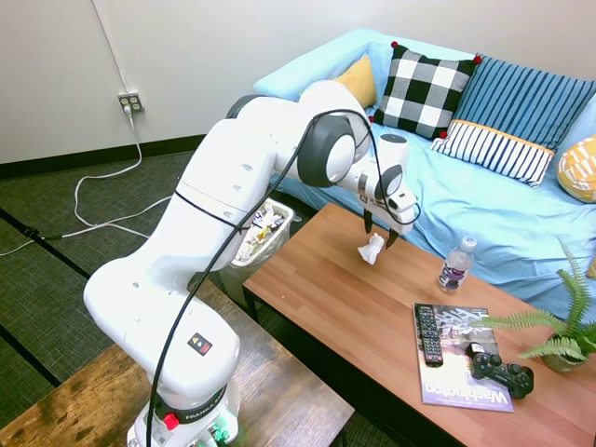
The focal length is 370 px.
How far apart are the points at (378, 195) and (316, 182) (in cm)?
39.5
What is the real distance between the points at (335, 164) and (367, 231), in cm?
67.9
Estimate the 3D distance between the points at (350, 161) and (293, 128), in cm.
9.0
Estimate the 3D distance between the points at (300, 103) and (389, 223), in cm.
56.5
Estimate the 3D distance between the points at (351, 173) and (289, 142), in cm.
40.5
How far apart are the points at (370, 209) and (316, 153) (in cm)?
62.2
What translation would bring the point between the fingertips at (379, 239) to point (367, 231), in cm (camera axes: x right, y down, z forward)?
-3.4, -2.5, 1.8
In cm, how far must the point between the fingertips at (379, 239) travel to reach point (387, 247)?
5.1
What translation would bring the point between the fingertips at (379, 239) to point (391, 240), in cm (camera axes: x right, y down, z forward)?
2.0, 0.0, -6.6
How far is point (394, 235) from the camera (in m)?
1.044
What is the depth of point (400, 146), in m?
0.882
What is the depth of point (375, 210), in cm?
105.4
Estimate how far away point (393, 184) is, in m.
0.874
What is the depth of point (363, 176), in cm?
86.4
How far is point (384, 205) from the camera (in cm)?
101.5
